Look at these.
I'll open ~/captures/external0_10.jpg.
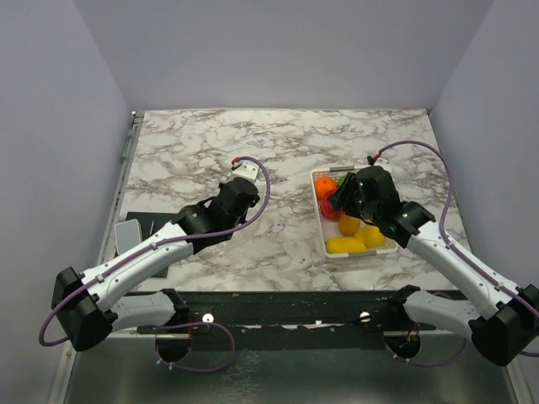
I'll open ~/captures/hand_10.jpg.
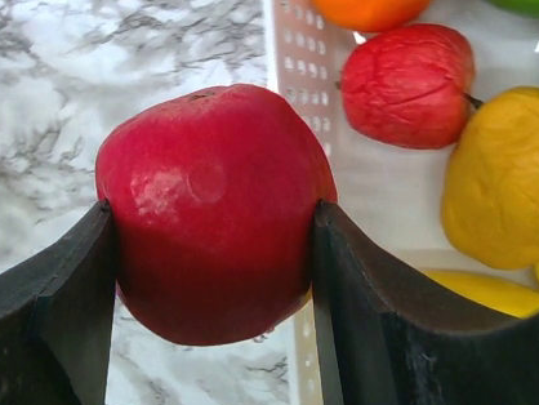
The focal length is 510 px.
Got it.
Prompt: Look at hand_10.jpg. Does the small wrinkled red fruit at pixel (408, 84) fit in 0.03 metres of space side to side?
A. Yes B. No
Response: B. No

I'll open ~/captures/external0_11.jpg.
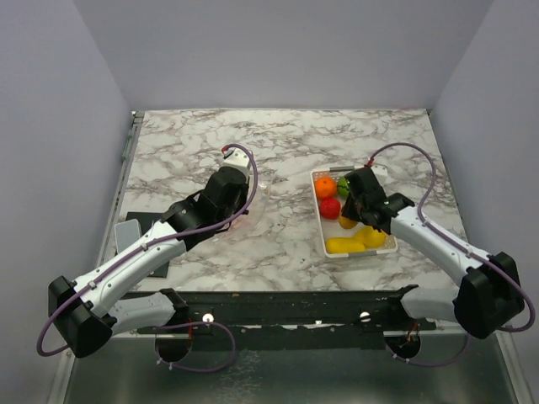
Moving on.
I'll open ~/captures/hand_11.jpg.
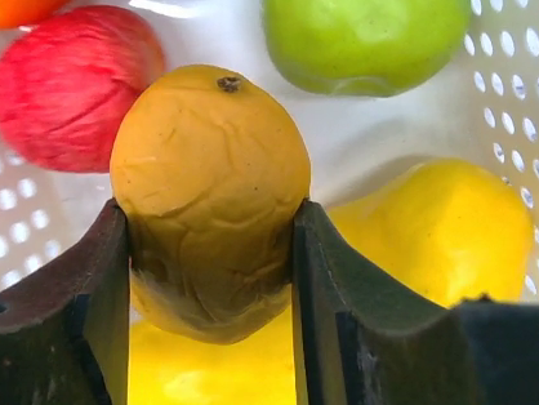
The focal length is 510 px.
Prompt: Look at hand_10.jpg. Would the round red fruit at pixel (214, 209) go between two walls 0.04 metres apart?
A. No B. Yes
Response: A. No

